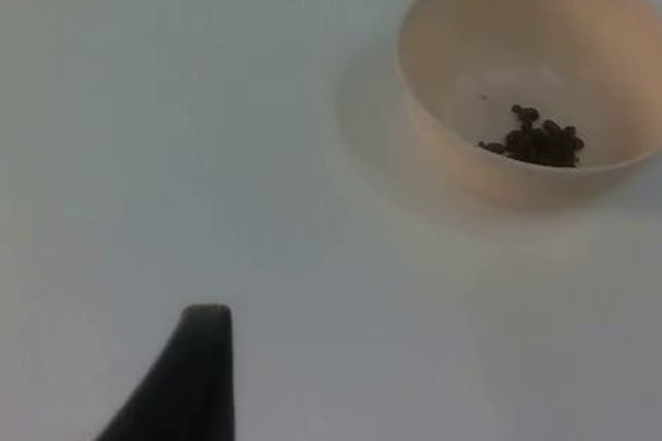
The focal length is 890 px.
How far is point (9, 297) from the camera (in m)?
0.443
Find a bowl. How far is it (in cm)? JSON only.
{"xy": [546, 83], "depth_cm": 51.8}
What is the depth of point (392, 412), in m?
0.402
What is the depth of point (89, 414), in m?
0.403
